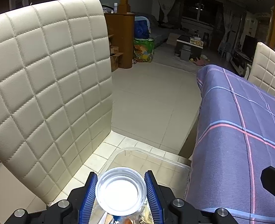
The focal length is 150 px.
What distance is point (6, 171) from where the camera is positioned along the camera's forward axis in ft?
2.587

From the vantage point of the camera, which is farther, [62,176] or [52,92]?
[62,176]

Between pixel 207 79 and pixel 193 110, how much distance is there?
1251mm

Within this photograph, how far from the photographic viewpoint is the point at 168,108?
1.606 m

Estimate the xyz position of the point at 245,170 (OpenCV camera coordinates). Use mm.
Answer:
(167, 78, 173)

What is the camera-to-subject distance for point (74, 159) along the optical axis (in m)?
0.425

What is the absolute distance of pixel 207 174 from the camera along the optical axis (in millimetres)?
192

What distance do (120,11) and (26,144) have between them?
219.1 centimetres

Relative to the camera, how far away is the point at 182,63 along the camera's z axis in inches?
112.73

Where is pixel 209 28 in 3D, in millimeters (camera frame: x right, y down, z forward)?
(2944, -3491, 4963)

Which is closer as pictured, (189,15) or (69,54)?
(69,54)

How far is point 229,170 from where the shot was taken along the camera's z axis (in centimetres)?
17.4

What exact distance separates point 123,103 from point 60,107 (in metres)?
1.272

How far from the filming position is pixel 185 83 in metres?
2.166

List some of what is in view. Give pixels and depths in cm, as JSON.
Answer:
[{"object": "round cup", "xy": [120, 195], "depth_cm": 10.6}, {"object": "bin", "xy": [160, 164], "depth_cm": 35.6}]

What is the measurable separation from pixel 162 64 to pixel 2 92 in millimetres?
2713

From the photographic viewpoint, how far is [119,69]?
2284 mm

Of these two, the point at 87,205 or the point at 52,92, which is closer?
the point at 87,205
